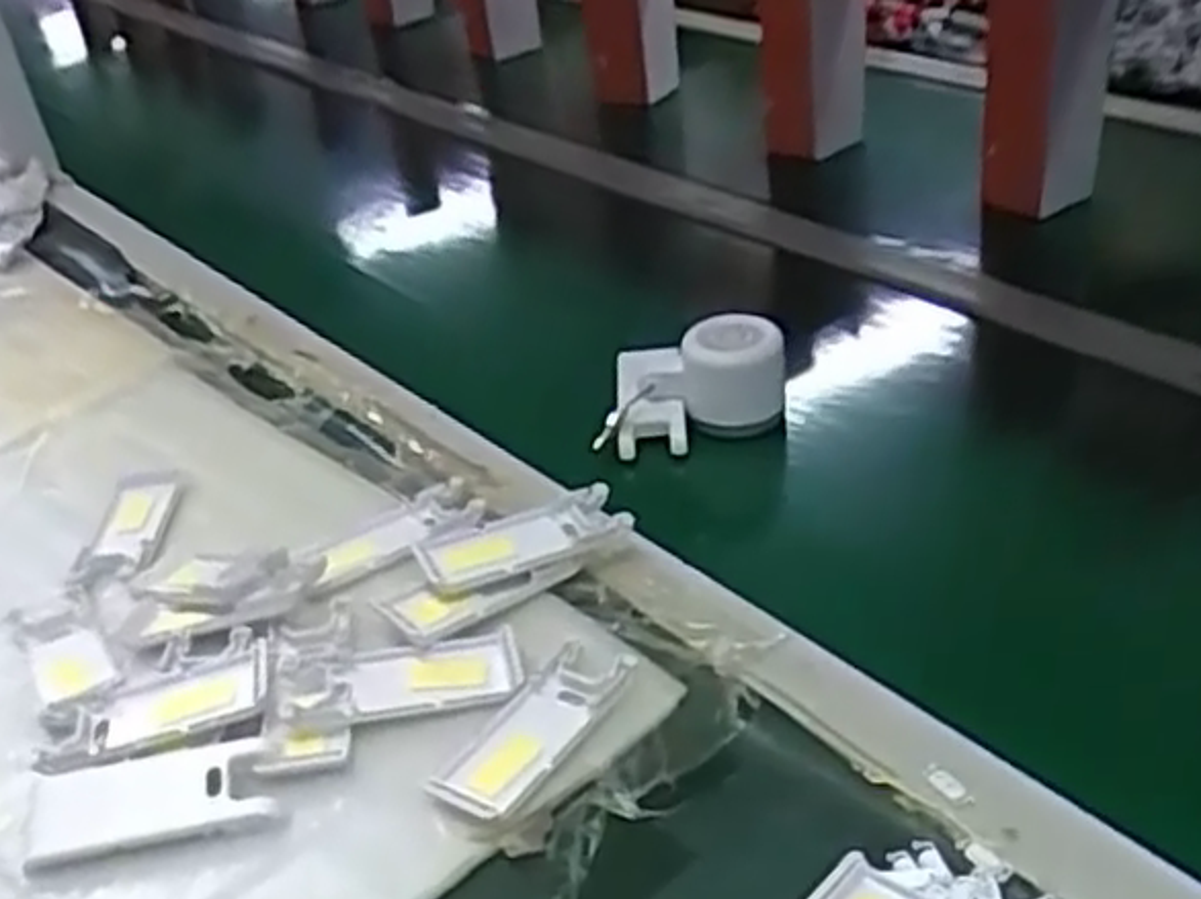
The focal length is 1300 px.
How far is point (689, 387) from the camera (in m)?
0.723
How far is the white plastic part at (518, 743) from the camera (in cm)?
55.8
